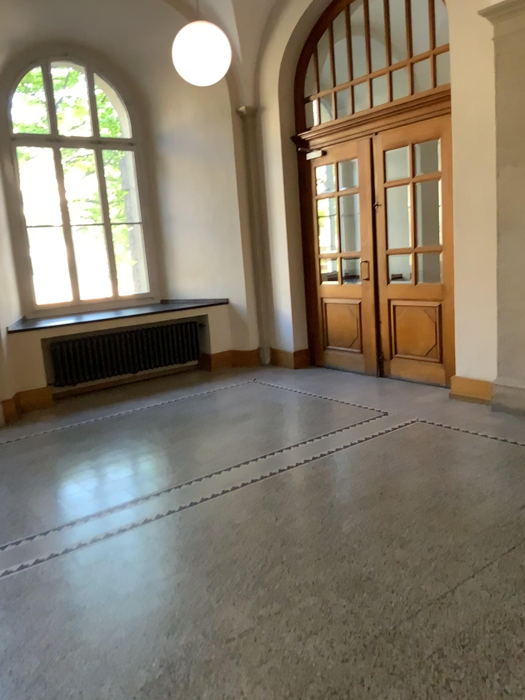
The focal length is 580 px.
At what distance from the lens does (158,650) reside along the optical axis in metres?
2.34

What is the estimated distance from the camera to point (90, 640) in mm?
2428

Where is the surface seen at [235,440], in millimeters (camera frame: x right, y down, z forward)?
(-217, 811, 4820)

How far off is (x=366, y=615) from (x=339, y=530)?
0.75 metres

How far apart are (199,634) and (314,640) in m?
0.48

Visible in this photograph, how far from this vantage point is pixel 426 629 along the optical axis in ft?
7.69

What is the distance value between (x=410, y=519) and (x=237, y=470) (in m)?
1.37

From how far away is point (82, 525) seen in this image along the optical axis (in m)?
3.47

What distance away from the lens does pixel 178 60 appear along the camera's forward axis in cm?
475

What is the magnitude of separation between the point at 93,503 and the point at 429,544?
2.10 metres

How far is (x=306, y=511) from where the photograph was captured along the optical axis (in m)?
3.46

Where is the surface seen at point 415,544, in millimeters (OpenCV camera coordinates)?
(792, 1035, 2984)

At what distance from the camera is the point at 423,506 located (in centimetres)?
340

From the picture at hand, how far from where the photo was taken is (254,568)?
2.88 meters

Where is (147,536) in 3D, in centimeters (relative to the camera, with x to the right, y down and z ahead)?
(-64, 110, 329)

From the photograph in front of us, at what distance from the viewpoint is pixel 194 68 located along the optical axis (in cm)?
475
